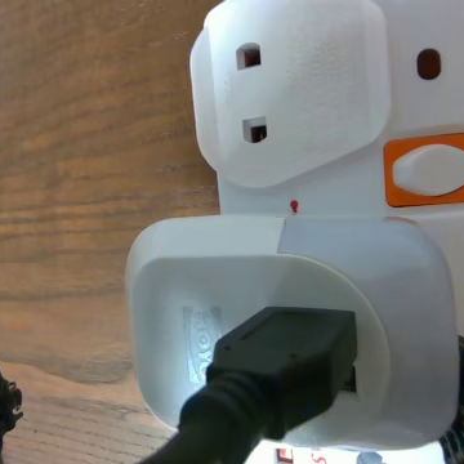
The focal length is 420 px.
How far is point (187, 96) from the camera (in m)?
0.144
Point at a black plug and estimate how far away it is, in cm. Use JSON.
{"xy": [279, 371], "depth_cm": 4.7}
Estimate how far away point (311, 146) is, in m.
0.101
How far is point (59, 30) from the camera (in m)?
0.164
